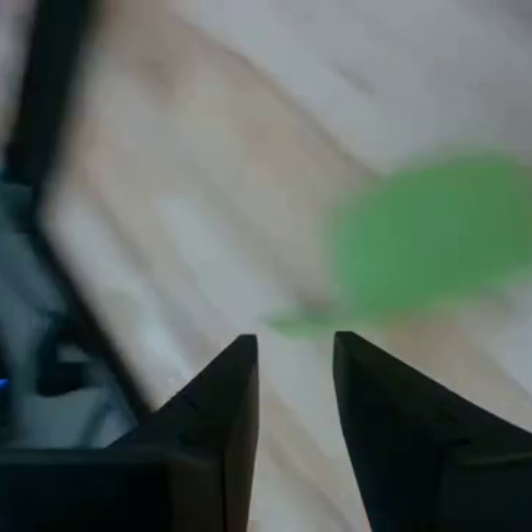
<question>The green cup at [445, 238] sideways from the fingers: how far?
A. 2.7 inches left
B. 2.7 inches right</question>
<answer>B</answer>
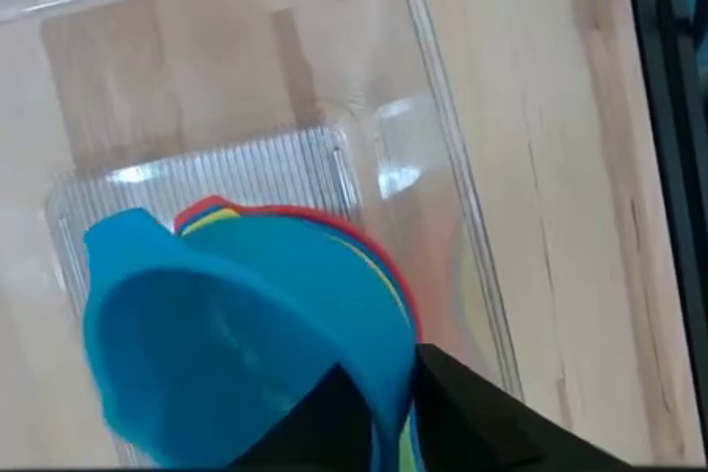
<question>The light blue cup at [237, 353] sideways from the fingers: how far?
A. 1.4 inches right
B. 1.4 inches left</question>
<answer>B</answer>
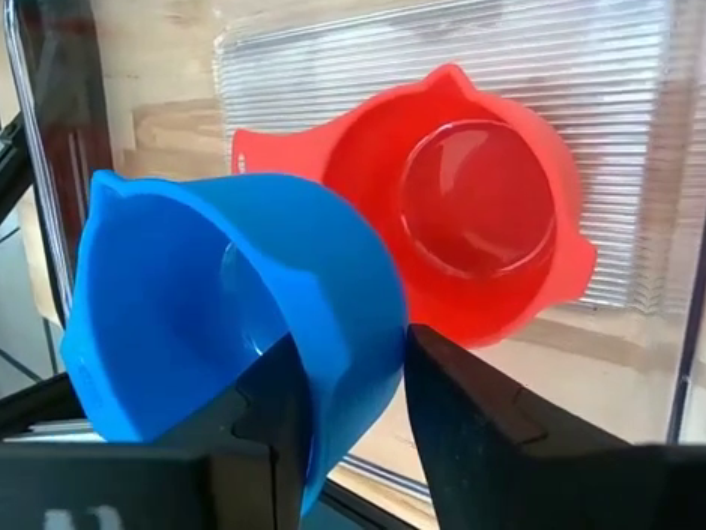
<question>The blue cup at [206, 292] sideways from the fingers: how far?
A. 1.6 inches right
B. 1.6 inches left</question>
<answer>B</answer>
